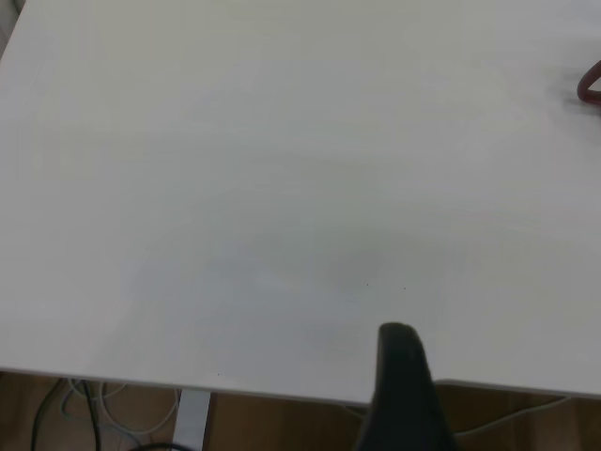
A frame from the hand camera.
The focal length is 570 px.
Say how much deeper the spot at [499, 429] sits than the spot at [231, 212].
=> Estimated 89.7 centimetres.
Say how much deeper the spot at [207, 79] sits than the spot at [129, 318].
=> Estimated 10.6 centimetres.
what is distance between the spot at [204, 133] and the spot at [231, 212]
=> Close to 9.0 centimetres.
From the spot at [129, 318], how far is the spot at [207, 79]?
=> About 25.3 centimetres.
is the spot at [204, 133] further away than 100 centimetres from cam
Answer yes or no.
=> no
